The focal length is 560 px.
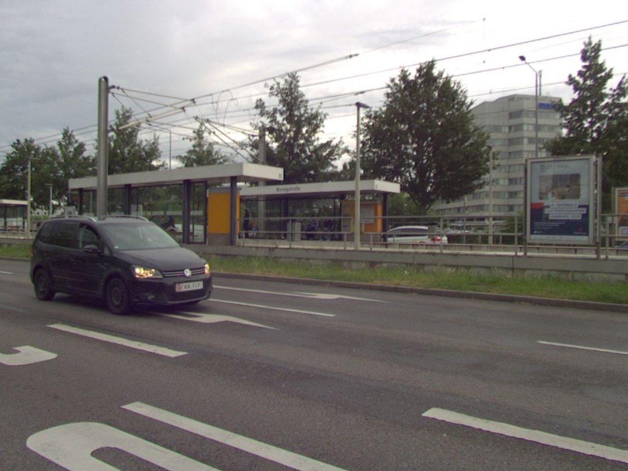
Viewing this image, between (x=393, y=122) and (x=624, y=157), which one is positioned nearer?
(x=624, y=157)

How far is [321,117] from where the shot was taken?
45558 mm

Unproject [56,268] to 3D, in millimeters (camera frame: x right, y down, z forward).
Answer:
(-4766, 595, 9915)

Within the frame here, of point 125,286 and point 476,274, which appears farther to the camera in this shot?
point 476,274

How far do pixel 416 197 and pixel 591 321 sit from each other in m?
32.1

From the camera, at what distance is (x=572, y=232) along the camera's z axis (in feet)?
41.4

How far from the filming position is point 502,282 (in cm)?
1244

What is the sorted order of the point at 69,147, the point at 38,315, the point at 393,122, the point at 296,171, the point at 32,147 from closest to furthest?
the point at 38,315, the point at 393,122, the point at 296,171, the point at 69,147, the point at 32,147

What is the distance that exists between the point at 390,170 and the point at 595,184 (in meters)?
27.2

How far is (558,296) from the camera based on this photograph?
10475mm

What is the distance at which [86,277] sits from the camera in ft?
30.9

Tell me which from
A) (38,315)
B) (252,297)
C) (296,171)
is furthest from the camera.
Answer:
(296,171)

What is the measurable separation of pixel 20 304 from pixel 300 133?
3655 centimetres

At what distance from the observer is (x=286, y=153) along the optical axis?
44.1 metres

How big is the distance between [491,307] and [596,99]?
91.5 ft

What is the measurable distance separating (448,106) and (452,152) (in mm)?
2944

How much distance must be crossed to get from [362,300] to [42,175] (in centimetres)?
6108

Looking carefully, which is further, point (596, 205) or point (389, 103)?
point (389, 103)

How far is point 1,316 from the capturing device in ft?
28.9

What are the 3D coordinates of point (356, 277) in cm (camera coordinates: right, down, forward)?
(97, 95, 1330)

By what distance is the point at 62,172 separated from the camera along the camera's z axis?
69182mm

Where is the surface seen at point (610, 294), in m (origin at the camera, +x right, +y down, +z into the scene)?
(4.99, 0.96, 10.09)

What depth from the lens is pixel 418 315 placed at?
9043 mm
